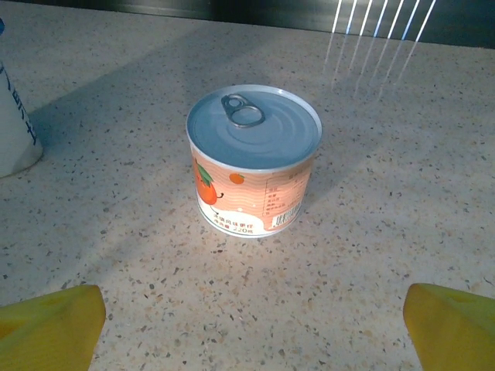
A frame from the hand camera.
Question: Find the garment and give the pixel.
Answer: I don't see any garment in this image.

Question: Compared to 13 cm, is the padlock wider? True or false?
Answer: I'd need a view that shows the padlock, and this one doesn't.

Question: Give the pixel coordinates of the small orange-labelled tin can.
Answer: (254,160)

